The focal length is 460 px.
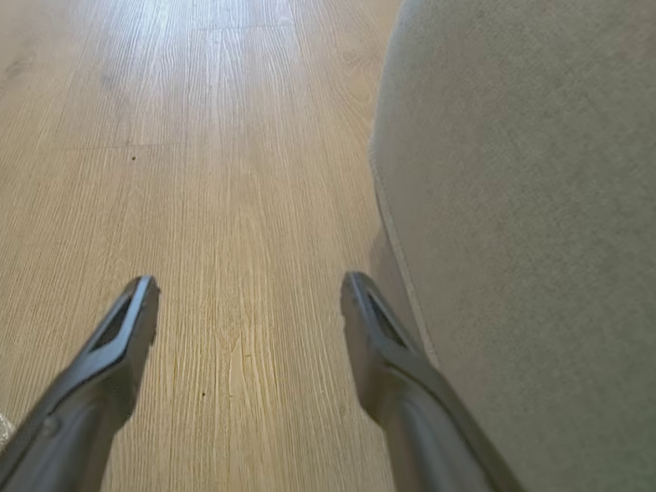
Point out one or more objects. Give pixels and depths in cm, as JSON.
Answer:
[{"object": "grey-green seat", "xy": [626, 206], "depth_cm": 16.0}]

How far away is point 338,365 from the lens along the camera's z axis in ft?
1.42

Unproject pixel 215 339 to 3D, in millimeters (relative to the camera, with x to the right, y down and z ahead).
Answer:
(-107, 90, 435)

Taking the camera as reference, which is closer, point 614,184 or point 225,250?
point 614,184

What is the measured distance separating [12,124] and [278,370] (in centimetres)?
53.0

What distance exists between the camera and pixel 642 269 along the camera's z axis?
0.16m

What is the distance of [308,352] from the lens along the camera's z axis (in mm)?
438

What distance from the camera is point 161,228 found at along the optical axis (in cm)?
50.8

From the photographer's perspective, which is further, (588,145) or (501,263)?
(501,263)

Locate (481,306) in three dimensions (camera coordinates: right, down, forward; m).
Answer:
(0.072, 0.029, 0.242)

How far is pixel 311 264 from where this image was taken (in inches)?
19.56

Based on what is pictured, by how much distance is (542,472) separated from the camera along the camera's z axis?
20.2 cm

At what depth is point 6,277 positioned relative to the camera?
44.8 cm

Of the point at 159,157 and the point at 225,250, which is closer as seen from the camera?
the point at 225,250

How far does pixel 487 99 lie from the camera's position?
227mm

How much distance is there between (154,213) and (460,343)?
15.02 inches

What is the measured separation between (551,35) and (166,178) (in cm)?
46.4
